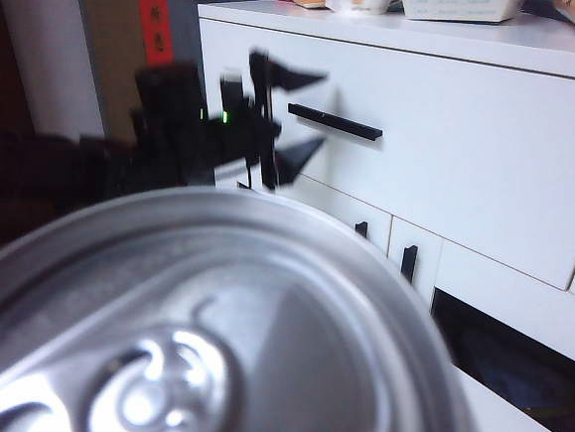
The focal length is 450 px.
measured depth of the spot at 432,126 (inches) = 18.8
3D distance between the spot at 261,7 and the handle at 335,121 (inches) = 9.8
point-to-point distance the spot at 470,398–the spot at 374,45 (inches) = 15.3
